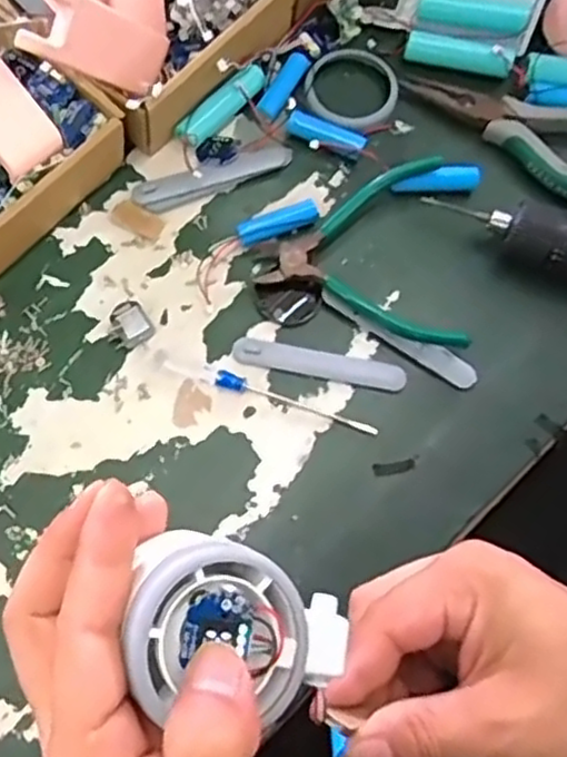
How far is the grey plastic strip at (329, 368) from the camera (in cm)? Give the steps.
Edges: (232, 348), (407, 381)
Physical span across the line of sight ≈ 9.9 cm
Apparent span = √((407 − 232)² + (381 − 348)²) = 178 px
Focal length ≈ 750 px
Distance = focal length × physical span / apparent span = 750 × 9.9 / 178 = 41.7 cm
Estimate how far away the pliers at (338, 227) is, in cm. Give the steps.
Edges: (428, 156), (428, 344)
Physical span across the line of sight ≈ 10.9 cm
Apparent span = 344 − 156 = 188 px
Distance = focal length × physical span / apparent span = 750 × 10.9 / 188 = 43.5 cm
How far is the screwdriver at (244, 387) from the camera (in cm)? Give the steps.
Edges: (160, 361), (376, 429)
Physical span across the line of sight ≈ 12.5 cm
Apparent span = √((376 − 160)² + (429 − 361)²) = 226 px
Distance = focal length × physical span / apparent span = 750 × 12.5 / 226 = 41.5 cm
